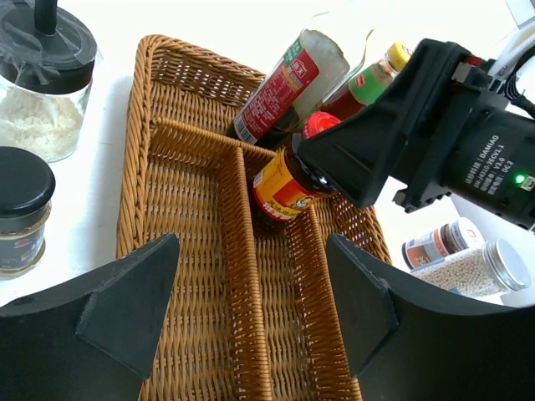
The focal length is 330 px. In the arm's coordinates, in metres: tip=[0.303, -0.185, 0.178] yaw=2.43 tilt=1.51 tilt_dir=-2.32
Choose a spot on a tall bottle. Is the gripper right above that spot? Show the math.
Tall bottle: at (328, 49)
Going straight down, the gripper lands at: (147, 323)
Gap right in the picture ≈ 0.065 m
Gap up in the picture ≈ 0.204 m
Picture right, in the arm's axes = (cos(yaw), sin(yaw)) = (cos(2.43), sin(2.43)) = (-0.757, 0.653)
Picture up, in the arm's axes = (-sin(yaw), cos(yaw)) = (-0.653, -0.757)
Move = gap right * picture right + gap up * picture up = 0.065 * (-0.757, 0.653) + 0.204 * (-0.653, -0.757) = (-0.182, -0.112) m
Goal = tip + move = (0.303, -0.185) + (-0.182, -0.112) = (0.121, -0.297) m
Length of the move = sqrt((-0.182)^2 + (-0.112)^2) = 0.214 m
Lined up (within 0.02 m)? 0.214 >= 0.02, so no
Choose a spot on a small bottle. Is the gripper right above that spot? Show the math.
Small bottle: at (364, 87)
Going straight down, the gripper lands at: (147, 323)
Gap right in the picture ≈ 0.140 m
Gap up in the picture ≈ 0.231 m
Picture right, in the arm's axes = (cos(yaw), sin(yaw)) = (cos(2.43), sin(2.43)) = (-0.757, 0.653)
Picture up, in the arm's axes = (-sin(yaw), cos(yaw)) = (-0.653, -0.757)
Move = gap right * picture right + gap up * picture up = 0.140 * (-0.757, 0.653) + 0.231 * (-0.653, -0.757) = (-0.257, -0.083) m
Goal = tip + move = (0.303, -0.185) + (-0.257, -0.083) = (0.046, -0.268) m
Length of the move = sqrt((-0.257)^2 + (-0.083)^2) = 0.270 m
Lined up (within 0.02 m)? 0.270 >= 0.02, so no
